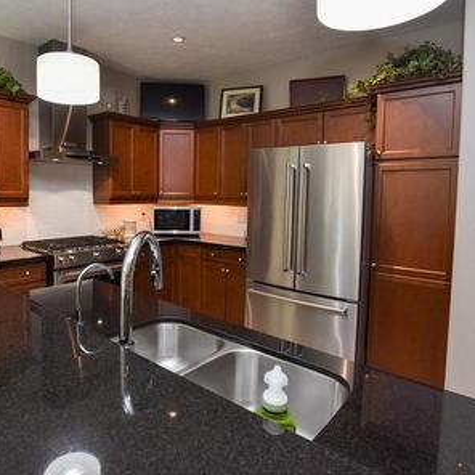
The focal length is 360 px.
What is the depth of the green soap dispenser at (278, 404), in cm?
83.1
